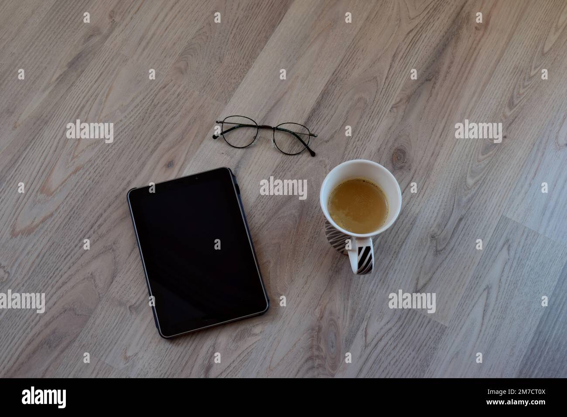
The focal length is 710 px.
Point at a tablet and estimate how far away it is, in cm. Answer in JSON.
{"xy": [197, 252], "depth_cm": 91.2}
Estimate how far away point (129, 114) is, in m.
0.947
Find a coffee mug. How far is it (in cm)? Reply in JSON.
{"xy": [359, 240], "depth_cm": 84.0}
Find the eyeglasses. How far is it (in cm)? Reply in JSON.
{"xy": [250, 130], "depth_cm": 94.4}
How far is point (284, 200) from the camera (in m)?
0.931
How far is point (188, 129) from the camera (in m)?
0.945
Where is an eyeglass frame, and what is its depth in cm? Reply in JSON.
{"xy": [266, 127], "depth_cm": 94.3}
